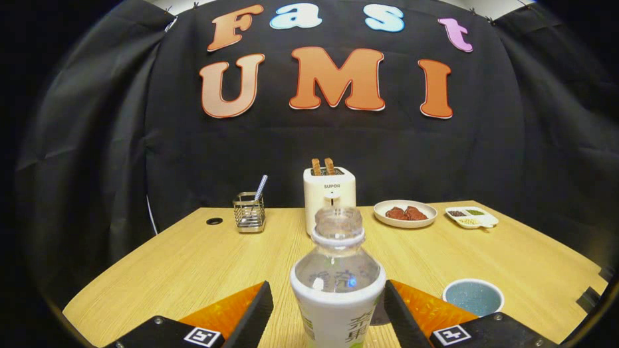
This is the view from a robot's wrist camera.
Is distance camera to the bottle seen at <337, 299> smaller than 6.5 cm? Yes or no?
No.

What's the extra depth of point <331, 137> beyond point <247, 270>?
Approximately 39.9 cm.

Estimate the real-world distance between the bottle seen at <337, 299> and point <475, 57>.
Approximately 123.0 cm.

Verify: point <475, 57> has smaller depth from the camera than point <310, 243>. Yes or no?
No.

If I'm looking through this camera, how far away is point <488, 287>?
Approximately 13.4 cm.

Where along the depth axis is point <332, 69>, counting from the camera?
Approximately 70.0 cm.

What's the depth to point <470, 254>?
Approximately 32.4 cm.

